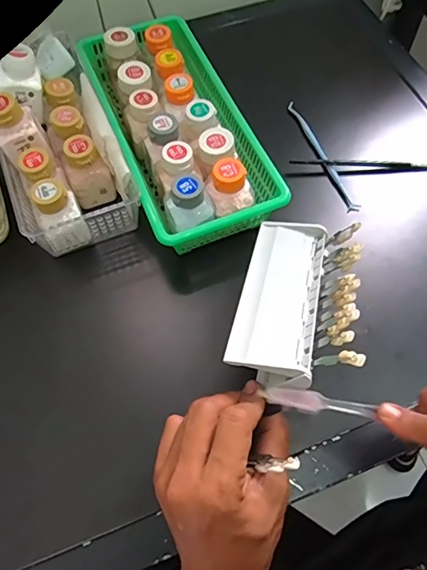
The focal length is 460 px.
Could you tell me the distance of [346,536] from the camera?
1.571 ft

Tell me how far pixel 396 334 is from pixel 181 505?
258mm

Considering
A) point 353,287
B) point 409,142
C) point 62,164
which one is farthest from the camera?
point 409,142

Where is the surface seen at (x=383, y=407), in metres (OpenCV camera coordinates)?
(0.111, 0.080, 0.300)

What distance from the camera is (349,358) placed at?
293mm

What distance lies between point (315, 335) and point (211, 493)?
13.1cm

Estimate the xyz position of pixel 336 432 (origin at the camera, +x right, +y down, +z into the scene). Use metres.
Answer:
(0.103, 0.123, 0.383)

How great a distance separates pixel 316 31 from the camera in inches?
25.24

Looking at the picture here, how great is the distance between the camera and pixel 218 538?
281 millimetres

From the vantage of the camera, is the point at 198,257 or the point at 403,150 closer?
the point at 198,257

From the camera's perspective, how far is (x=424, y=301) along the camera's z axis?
0.444 metres

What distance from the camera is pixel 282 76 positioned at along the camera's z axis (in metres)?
0.630

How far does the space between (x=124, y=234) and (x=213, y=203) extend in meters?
0.103

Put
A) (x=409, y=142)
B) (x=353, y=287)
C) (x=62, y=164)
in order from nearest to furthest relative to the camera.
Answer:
1. (x=353, y=287)
2. (x=62, y=164)
3. (x=409, y=142)

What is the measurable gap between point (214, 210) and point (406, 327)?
0.211 meters

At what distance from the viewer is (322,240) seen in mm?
411

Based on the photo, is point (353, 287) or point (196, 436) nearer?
point (196, 436)

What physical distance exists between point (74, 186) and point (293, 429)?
310 mm

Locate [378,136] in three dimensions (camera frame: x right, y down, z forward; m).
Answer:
(0.202, -0.182, 0.565)

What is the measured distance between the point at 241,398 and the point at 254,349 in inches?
1.39

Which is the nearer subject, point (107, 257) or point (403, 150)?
point (107, 257)

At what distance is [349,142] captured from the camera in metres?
0.580

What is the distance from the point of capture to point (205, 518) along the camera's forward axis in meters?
0.275
